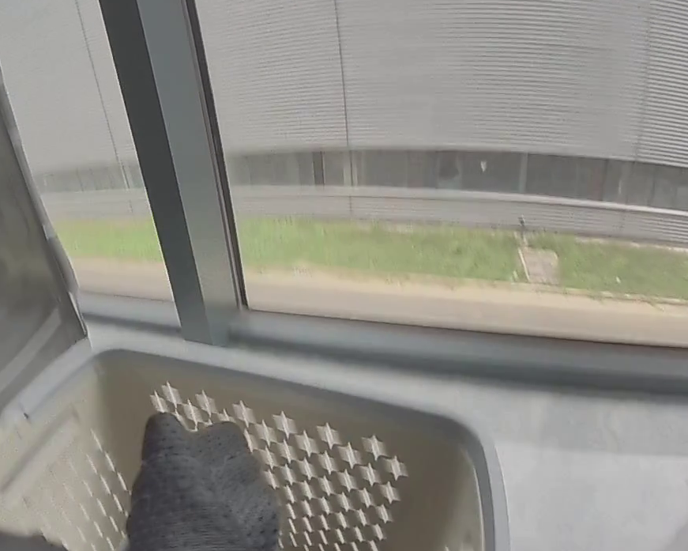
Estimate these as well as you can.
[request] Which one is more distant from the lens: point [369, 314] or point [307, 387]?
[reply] Point [369, 314]
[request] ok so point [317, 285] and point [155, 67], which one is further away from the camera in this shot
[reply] Point [317, 285]
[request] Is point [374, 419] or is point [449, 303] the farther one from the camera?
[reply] Point [449, 303]
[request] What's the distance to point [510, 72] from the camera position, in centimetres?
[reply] 60.2 centimeters
